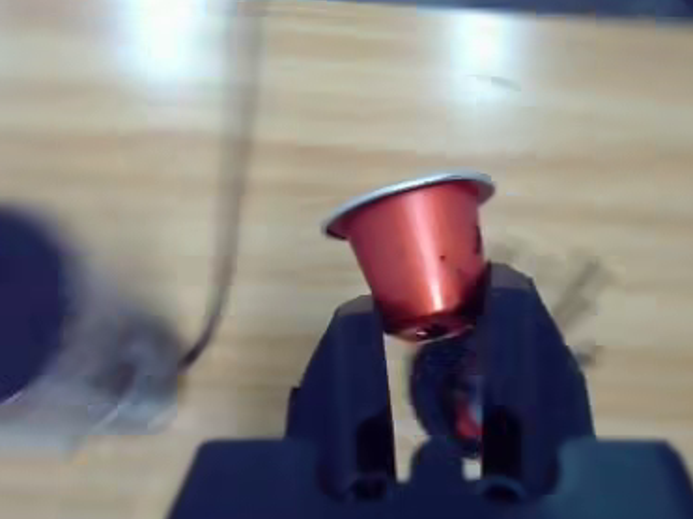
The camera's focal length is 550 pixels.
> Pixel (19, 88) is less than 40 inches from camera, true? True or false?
true
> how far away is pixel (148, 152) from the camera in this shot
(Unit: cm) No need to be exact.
49 centimeters
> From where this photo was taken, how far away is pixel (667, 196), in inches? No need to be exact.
18 inches
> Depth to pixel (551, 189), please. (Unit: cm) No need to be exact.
46 centimeters
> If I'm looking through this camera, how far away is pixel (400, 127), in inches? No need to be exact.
19 inches
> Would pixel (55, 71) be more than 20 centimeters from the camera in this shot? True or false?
true
